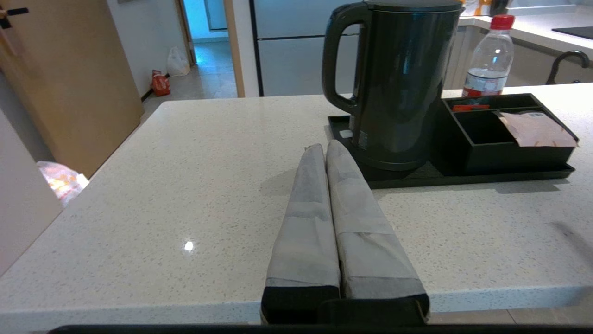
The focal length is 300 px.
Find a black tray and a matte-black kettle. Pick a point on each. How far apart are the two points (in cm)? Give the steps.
Black tray: pixel (437, 173), depth ≈ 50.0 cm
Matte-black kettle: pixel (408, 27), depth ≈ 38.6 cm
Gap across the image ≈ 20.8 cm
Depth gap = 50.0 − 38.6 = 11.4 cm
Total distance = √(gap across the image² + depth gap²) = √(20.8² + 11.4²) = 23.7 cm
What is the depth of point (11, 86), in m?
1.602
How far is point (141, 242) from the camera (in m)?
0.397
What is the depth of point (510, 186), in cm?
47.0
